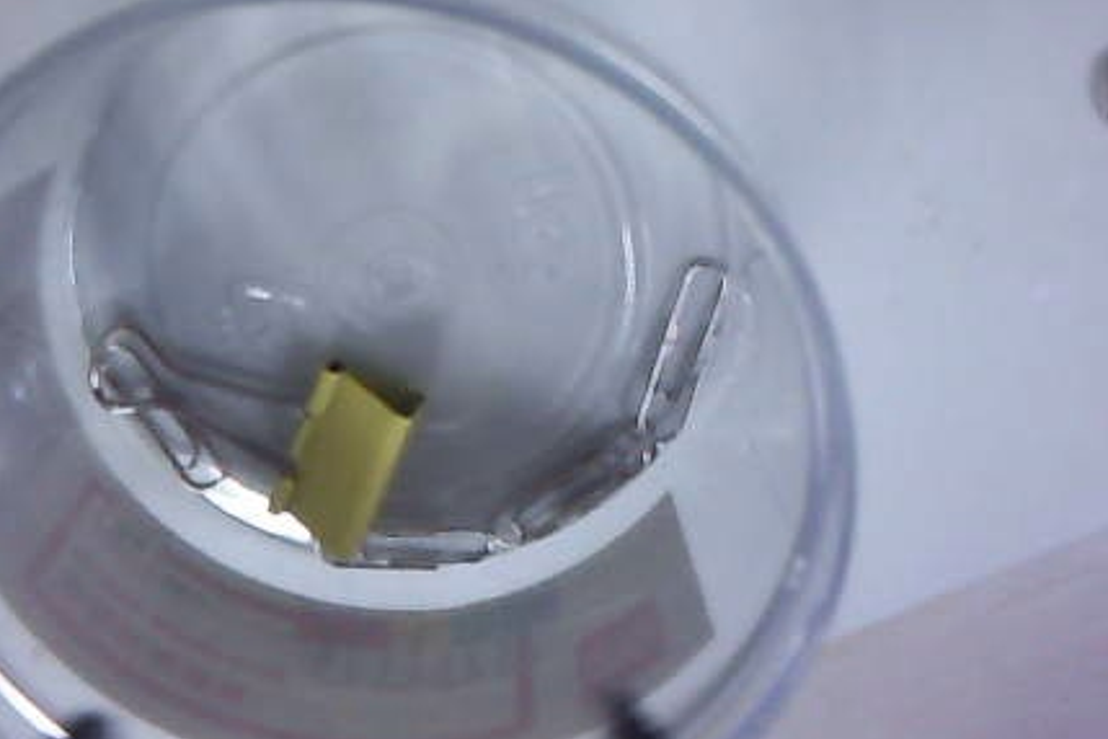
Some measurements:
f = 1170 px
gripper opening for the yellow clip near x=355, y=430: 16 millimetres.
